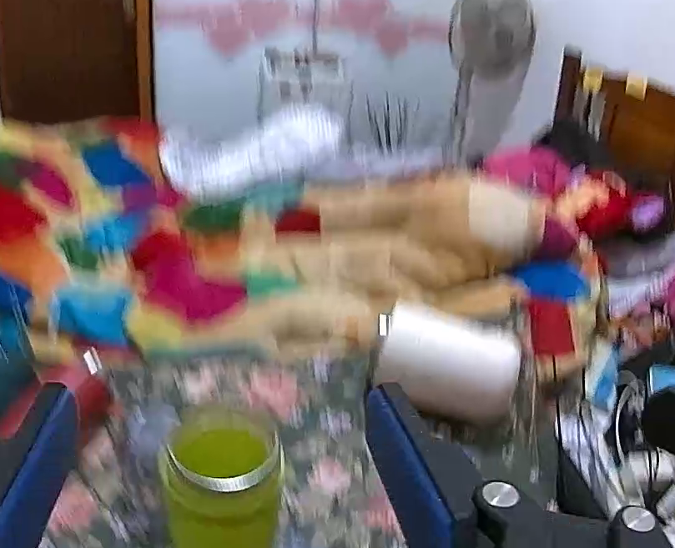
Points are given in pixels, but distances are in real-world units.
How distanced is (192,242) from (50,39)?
88.17 inches

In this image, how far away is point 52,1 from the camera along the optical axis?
84.17 inches

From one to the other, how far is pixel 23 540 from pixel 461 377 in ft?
1.363

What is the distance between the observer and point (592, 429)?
0.725 metres

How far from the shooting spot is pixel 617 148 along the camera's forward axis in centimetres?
143.2

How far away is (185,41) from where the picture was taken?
1.967 meters

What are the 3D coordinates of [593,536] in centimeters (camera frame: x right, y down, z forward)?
(5.0, 4.7, 7.7)

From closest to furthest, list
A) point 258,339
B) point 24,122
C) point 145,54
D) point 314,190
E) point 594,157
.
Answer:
point 258,339 < point 314,190 < point 594,157 < point 145,54 < point 24,122

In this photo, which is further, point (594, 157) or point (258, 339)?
point (594, 157)

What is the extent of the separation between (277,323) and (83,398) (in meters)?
0.339

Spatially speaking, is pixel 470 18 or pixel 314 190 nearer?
pixel 314 190

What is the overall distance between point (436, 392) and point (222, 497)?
0.938 feet

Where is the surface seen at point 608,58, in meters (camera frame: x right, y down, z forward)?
(0.968, -0.701, 1.471)

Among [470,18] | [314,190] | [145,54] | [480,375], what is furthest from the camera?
[145,54]

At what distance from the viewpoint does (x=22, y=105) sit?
237.7 cm

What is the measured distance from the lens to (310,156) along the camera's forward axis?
1.045 metres

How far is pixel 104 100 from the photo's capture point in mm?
2502

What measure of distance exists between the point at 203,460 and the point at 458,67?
190.3cm

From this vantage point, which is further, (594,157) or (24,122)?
(24,122)

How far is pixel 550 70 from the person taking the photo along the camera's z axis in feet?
5.904

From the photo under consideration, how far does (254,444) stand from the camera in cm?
23.4

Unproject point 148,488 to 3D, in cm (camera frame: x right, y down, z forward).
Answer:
(-12.7, 15.4, 32.2)

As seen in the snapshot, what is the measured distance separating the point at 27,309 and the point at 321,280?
45.4 centimetres
